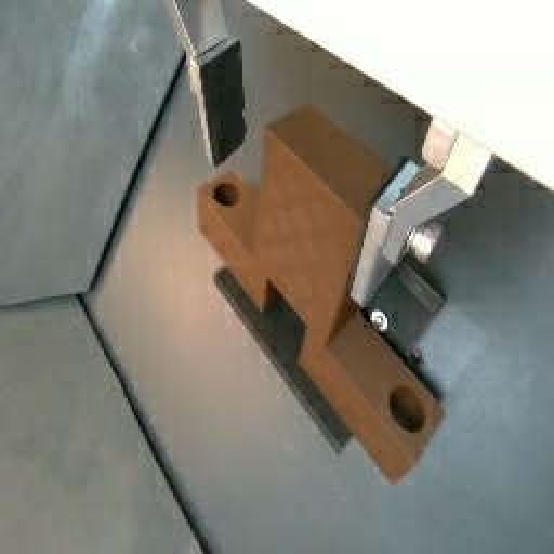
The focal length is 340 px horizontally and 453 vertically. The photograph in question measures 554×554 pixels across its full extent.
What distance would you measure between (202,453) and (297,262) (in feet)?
0.584

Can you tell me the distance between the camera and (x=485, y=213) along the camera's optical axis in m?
0.190

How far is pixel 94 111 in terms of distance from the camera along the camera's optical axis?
12.11 inches

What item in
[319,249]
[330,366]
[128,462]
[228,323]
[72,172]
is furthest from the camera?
[72,172]

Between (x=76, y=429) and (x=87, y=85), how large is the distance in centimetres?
23.5

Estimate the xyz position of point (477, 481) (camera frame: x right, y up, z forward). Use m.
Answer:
(0.116, -0.087, 0.188)

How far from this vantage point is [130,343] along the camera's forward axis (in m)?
0.334

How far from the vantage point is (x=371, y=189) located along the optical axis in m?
0.140

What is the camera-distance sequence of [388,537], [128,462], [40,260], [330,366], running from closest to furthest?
[330,366], [388,537], [128,462], [40,260]

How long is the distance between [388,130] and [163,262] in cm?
21.1

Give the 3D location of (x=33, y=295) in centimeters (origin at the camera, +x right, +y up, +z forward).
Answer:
(-25.2, -1.5, 35.5)

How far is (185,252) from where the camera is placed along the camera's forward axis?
0.302 meters

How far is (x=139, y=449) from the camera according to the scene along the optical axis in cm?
30.5

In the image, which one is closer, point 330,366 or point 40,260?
point 330,366

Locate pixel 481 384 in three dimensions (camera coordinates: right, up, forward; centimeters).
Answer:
(11.9, -4.6, 18.8)

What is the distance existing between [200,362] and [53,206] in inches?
7.51

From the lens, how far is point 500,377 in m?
0.184

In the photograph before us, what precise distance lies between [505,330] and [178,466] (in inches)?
10.30

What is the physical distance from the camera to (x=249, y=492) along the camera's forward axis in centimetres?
26.1

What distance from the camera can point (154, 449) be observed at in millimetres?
313

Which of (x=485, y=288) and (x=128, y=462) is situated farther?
(x=128, y=462)

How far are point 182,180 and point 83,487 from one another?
0.716 ft

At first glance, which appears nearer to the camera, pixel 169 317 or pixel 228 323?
pixel 228 323
